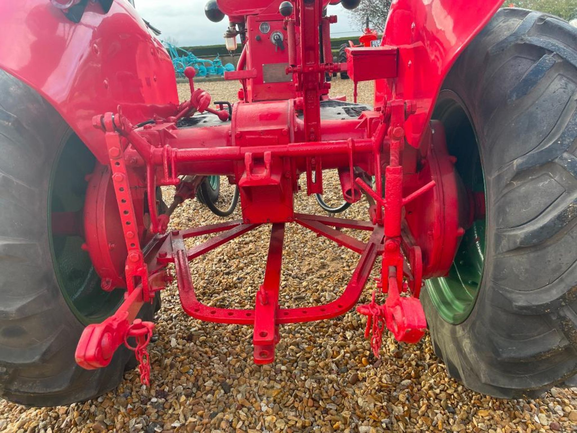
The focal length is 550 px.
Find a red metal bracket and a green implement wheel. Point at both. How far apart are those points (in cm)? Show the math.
Red metal bracket: at (272, 279), depth ~ 179.4 cm
Green implement wheel: at (474, 239), depth ~ 182.0 cm
Difference in the image plane ~ 68.3 cm
Depth difference = 182.0 - 179.4 = 2.6 cm
Straight-line distance = sqrt(difference in the image plane**2 + depth difference**2) = sqrt(68.3**2 + 2.6**2) = 68.3 cm
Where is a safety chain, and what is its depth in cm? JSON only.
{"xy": [374, 323], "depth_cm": 142.3}
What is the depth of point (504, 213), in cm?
134.1
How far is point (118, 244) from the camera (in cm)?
169.6
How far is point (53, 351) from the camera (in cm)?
150.5
